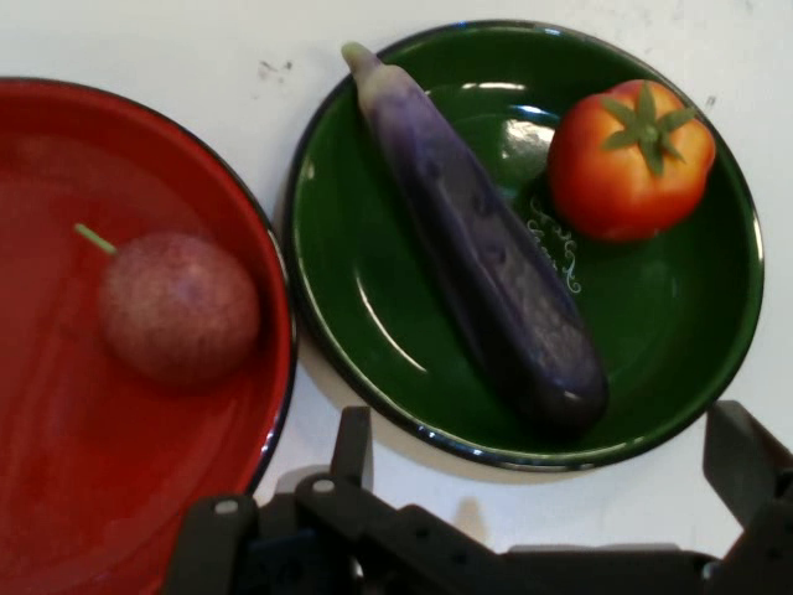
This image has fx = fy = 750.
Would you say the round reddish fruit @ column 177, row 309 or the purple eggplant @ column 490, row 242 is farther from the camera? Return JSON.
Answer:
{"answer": "purple eggplant"}
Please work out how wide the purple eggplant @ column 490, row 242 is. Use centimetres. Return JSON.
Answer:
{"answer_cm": 4.5}
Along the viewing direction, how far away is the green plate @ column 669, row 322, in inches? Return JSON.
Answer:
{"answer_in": 14.4}
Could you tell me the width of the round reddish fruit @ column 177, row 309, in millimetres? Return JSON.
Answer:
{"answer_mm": 62}
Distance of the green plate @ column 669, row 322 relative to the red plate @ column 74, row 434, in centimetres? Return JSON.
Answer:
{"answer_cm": 27.6}
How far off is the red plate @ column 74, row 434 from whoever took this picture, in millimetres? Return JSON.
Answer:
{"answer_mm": 319}
